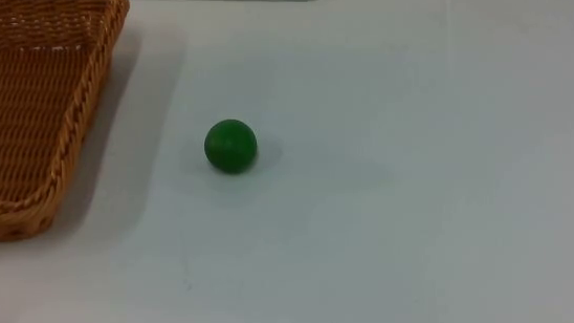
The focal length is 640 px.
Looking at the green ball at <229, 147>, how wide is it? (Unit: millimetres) 46 millimetres
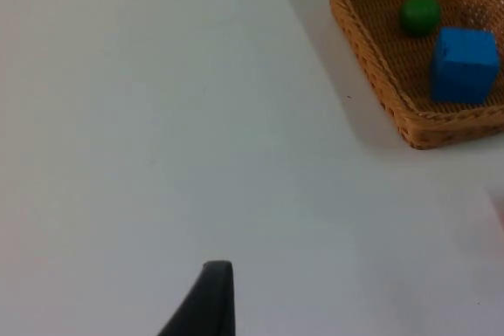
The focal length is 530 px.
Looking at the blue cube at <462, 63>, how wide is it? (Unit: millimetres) 62 millimetres
